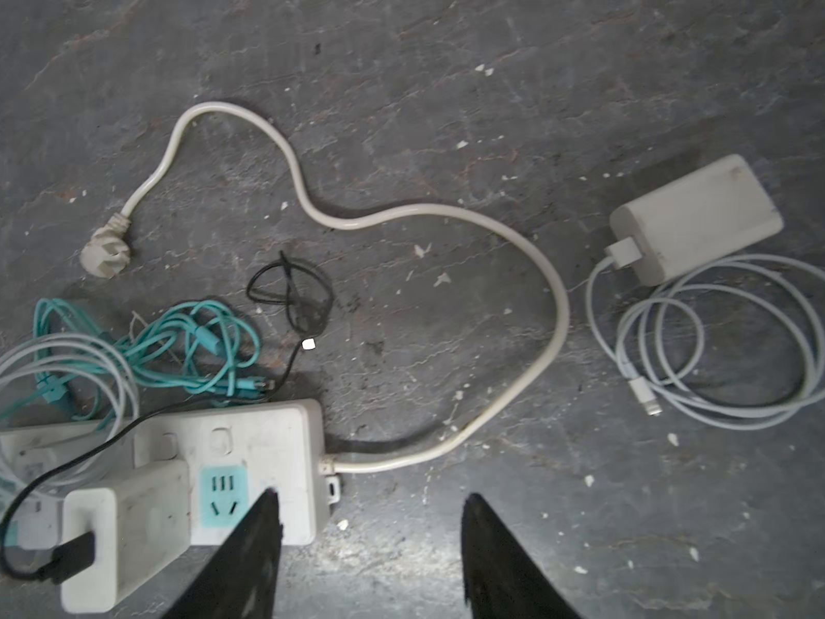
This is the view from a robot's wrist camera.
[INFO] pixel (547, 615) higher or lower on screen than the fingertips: Lower.
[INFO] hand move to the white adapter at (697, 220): 176mm right; 44mm up; 121mm forward.
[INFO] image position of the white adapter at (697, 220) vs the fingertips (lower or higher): Higher.
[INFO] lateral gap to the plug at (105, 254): 207mm left.
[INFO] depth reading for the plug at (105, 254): 276mm.
